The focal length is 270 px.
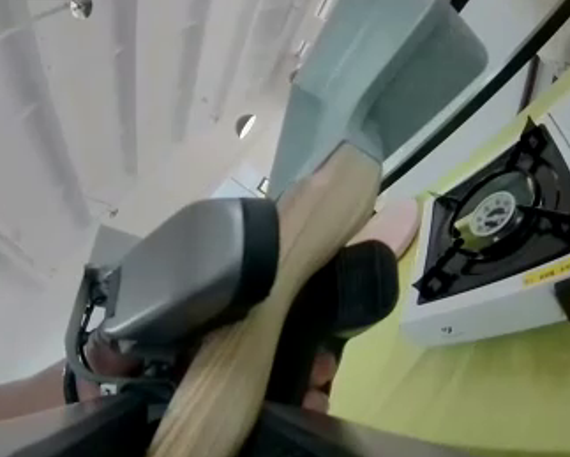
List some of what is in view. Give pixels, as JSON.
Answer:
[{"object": "pan", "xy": [375, 55]}, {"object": "handle", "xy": [221, 371]}, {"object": "stove", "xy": [547, 232]}]

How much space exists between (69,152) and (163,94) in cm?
214.8

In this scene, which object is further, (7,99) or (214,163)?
(214,163)

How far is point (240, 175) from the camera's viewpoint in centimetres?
598.1

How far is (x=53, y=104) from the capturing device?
2.053 m

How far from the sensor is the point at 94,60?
252.2cm

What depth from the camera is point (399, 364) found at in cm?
39.5

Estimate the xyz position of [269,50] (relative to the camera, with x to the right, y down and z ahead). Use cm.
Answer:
(-14.9, -456.7, 648.7)

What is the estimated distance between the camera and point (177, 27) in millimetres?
3528

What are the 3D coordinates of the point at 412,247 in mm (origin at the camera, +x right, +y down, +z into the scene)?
(271, 36, 582)

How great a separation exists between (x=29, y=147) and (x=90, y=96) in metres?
1.121

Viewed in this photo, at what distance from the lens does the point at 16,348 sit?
104.07 inches

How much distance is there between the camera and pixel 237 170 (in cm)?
596.6

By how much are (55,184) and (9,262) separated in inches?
53.52

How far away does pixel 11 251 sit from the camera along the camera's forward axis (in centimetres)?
217.9

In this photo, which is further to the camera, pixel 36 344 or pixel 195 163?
pixel 195 163

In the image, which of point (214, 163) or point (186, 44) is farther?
point (214, 163)

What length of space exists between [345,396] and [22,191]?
12.515ft
